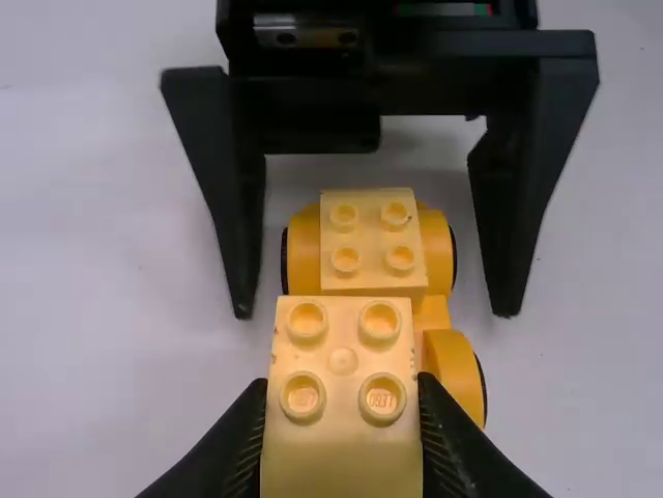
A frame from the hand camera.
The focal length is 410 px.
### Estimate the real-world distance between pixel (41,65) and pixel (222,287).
Close to 199 millimeters.

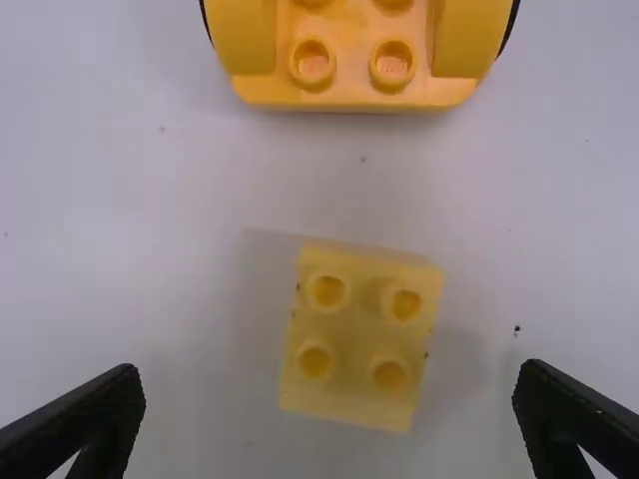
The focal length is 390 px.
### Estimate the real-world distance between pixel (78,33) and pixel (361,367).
Close to 112 millimeters.

